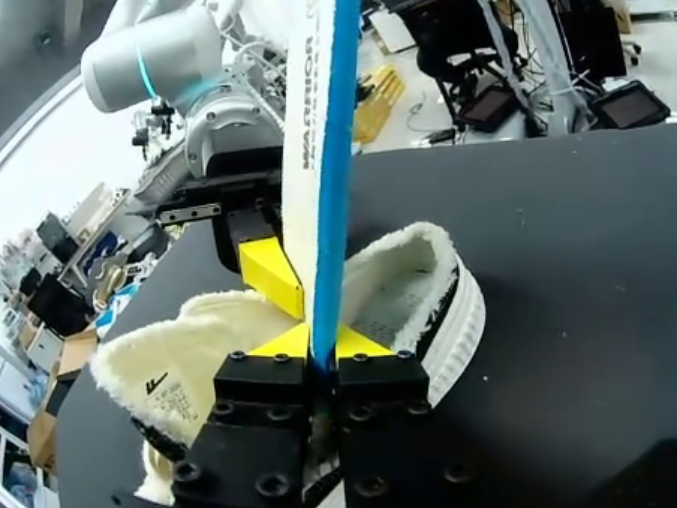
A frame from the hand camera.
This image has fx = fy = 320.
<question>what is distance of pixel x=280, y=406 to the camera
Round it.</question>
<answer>around 3 inches</answer>
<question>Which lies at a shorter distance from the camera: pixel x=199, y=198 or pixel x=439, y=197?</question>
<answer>pixel x=199, y=198</answer>
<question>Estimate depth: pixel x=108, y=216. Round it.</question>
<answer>around 126 inches</answer>
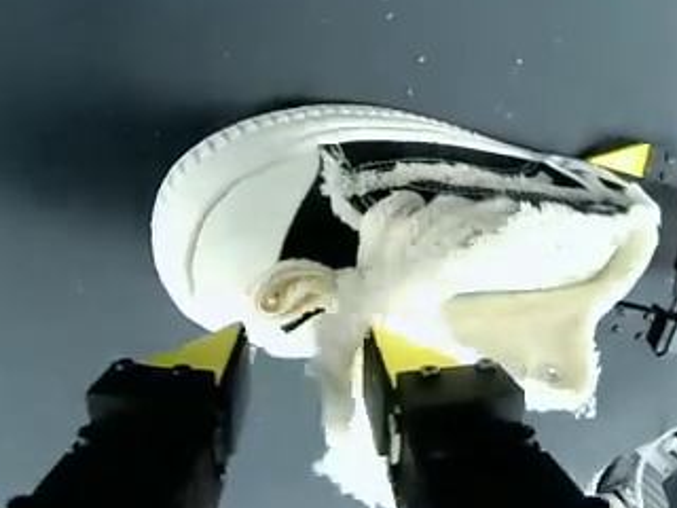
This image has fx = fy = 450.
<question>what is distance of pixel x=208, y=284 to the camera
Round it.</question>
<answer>around 7 inches</answer>
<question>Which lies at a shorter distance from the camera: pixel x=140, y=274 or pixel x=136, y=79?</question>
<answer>pixel x=136, y=79</answer>
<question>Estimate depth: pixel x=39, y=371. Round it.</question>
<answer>around 8 inches</answer>
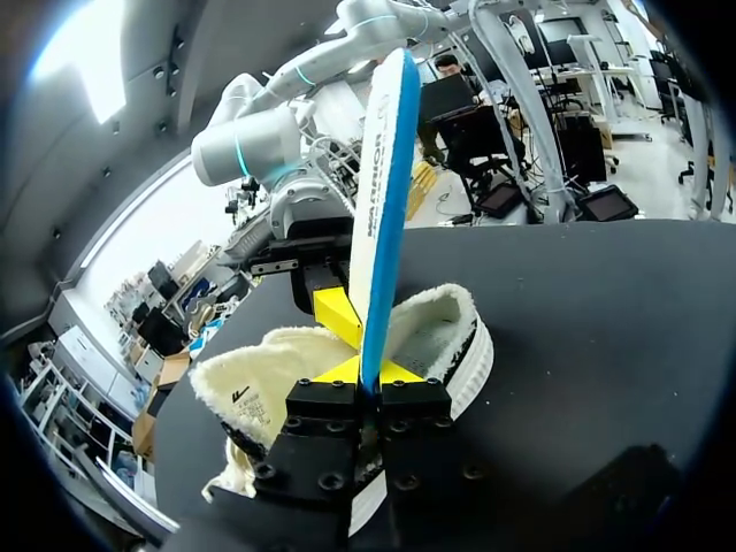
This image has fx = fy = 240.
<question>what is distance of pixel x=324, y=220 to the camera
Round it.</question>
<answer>around 9 inches</answer>
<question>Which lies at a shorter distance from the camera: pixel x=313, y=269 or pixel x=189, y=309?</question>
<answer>pixel x=313, y=269</answer>
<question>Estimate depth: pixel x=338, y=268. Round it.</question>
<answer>around 8 inches</answer>
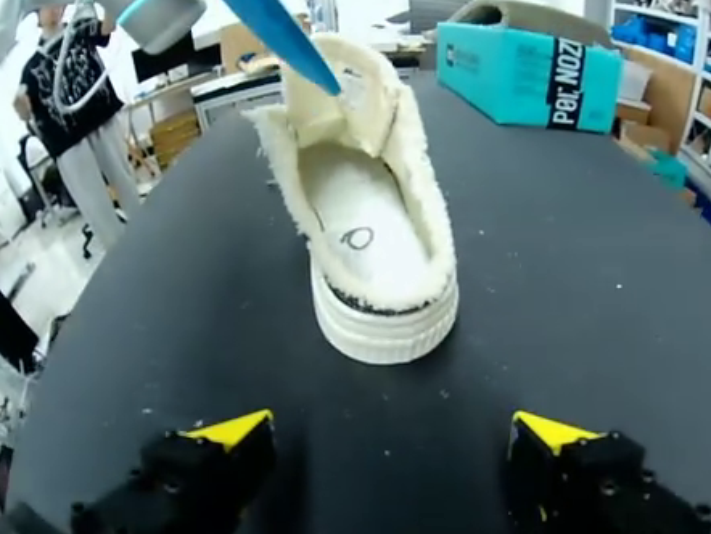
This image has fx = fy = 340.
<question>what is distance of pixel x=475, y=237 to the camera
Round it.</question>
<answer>around 9 inches</answer>
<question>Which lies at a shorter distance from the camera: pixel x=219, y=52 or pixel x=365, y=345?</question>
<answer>pixel x=365, y=345</answer>
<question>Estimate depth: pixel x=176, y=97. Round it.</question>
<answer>around 108 inches</answer>
